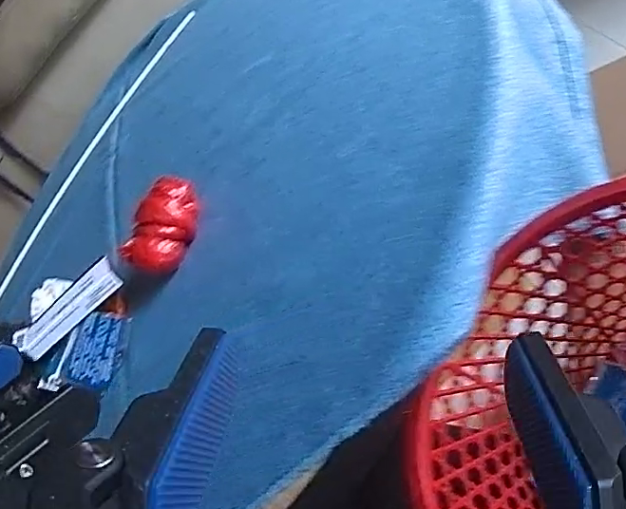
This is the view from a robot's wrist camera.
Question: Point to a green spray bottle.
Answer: I can't see the green spray bottle here.

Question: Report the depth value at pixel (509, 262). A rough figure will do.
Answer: 305 mm

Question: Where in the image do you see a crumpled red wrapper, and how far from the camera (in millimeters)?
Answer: (163, 224), 436 mm

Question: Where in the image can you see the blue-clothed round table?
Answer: (337, 105)

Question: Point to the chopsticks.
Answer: No chopsticks in view, so I can't say.

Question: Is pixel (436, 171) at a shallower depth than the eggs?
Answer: I can't tell, because I don't see any eggs.

